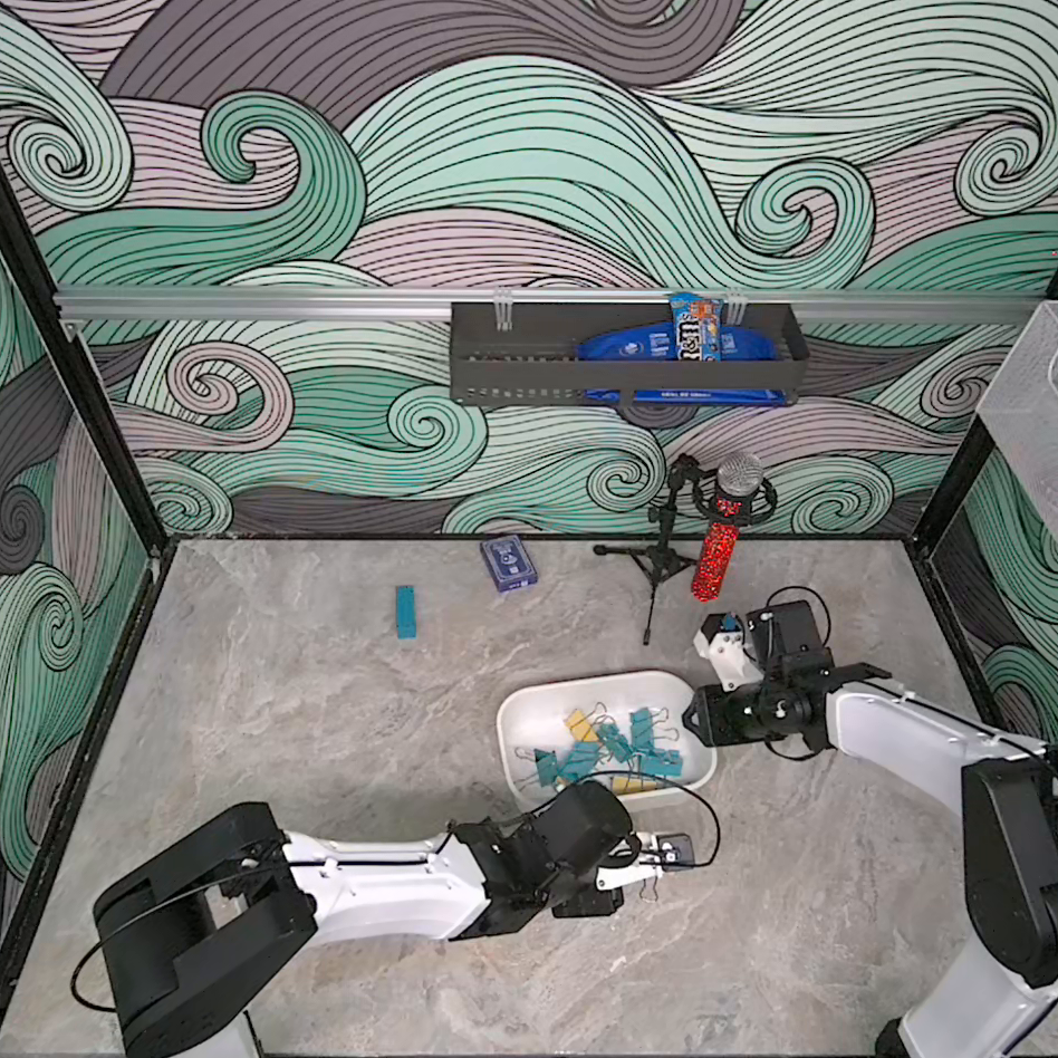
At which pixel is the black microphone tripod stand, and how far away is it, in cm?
(690, 489), 98.0 cm
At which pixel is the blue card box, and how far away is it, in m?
(510, 566), 1.183 m
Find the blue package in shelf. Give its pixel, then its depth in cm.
(640, 342), 94.7 cm
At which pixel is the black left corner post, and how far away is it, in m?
(51, 297), 0.950 m
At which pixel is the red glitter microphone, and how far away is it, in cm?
(739, 480), 92.2 cm
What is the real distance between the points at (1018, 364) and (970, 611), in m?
0.388
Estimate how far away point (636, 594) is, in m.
1.167
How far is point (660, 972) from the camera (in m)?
0.838
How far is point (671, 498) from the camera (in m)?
1.038
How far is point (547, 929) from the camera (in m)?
0.863
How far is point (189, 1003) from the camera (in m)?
0.436
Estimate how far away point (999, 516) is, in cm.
110.6
